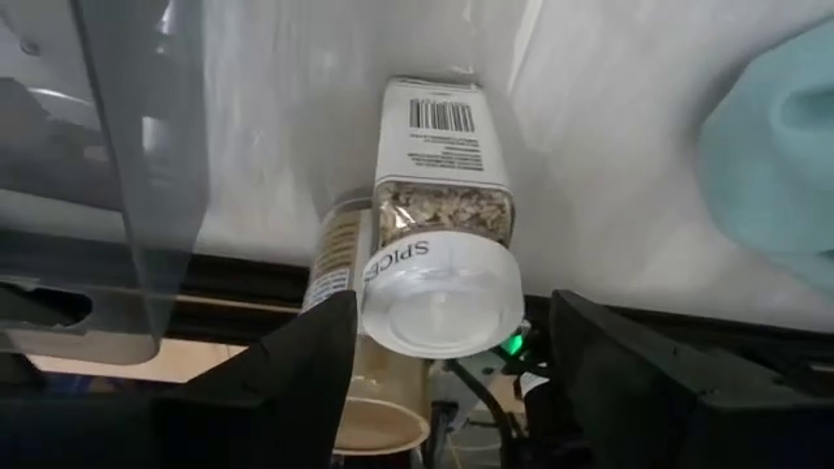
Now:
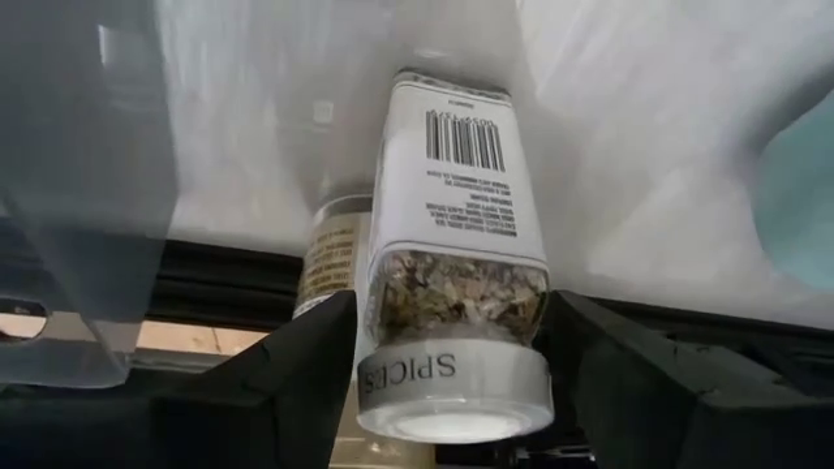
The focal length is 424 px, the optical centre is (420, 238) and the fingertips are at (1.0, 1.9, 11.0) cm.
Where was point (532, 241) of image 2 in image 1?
[496, 174]
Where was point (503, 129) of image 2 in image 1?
[475, 107]
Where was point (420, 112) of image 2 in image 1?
[405, 100]
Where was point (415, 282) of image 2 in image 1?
[399, 203]
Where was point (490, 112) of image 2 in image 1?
[464, 97]
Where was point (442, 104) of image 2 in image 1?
[424, 94]
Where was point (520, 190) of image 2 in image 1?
[488, 144]
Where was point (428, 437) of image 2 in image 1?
[417, 342]
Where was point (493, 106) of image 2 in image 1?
[466, 93]
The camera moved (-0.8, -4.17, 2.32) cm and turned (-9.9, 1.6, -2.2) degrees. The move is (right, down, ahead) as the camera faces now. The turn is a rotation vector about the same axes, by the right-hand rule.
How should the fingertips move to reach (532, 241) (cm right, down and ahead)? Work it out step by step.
In image 1: (496, 174)
Lens distortion: small
Without the rotation = (496, 174) rotated by (9.9, -1.6, 2.2) degrees = (491, 100)
Disparity in y = 100 - 241 = -141 px
Pixels from centre = 100 - 238 = -138 px
Depth = (focal length * move down - pixels from centre * move ahead) / disparity = (424 * (-4.17) - (-138) * 2.32) / (-141) = (-1768.08 - (-320.16)) / (-141) = -1447.92 / (-141) = 10.3 cm
Right of the camera = (x - centre x) * depth / focal length = (532 - 420) * 10.3 / 424 = 2.7 cm
Down from the camera = (y - centre y) * depth / focal length = (241 - 238) * 10.3 / 424 = 0.1 cm
Offset = (right, down, depth) - fingertips = (2.7, 0.1, 10.3) - (1.0, 1.9, 11.0) = (1.7, -1.8, -0.7) cm
If I closed now, would that point be between the fingertips? no
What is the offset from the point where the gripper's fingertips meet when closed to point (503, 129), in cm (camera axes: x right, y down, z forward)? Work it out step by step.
In image 1: (475, 107)
Lens distortion: small
Without the rotation = (475, 107) rotated by (9.9, -1.6, 2.2) degrees = (473, 24)
Disparity in y = 24 - 129 = -105 px
Pixels from centre = 24 - 238 = -214 px
Depth = (focal length * move down - pixels from centre * move ahead) / disparity = (424 * (-4.17) - (-214) * 2.32) / (-105) = (-1768.08 - (-496.48)) / (-105) = -1271.6 / (-105) = 12.1 cm
Right of the camera = (x - centre x) * depth / focal length = (503 - 420) * 12.1 / 424 = 2.4 cm
Down from the camera = (y - centre y) * depth / focal length = (129 - 238) * 12.1 / 424 = -3.1 cm
Offset = (right, down, depth) - fingertips = (2.4, -3.1, 12.1) - (1.0, 1.9, 11.0) = (1.4, -5.0, 1.1) cm
If I closed now, would that point be between the fingertips? no
